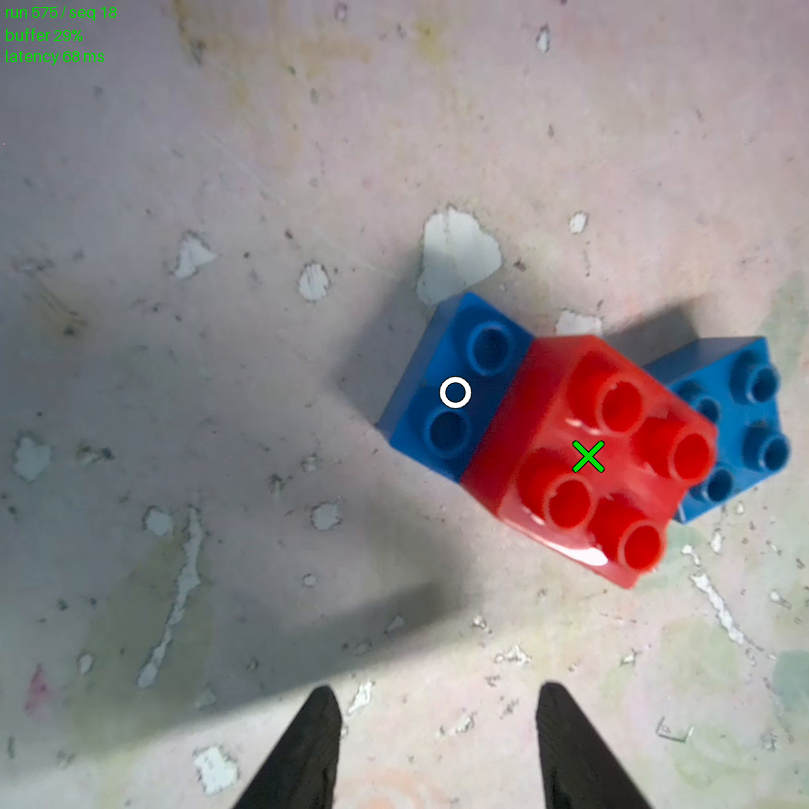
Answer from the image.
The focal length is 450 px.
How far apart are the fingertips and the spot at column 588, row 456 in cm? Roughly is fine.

6

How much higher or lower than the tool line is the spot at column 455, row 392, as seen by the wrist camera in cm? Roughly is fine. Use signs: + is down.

-6

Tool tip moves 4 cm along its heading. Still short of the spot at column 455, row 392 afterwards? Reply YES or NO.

NO.

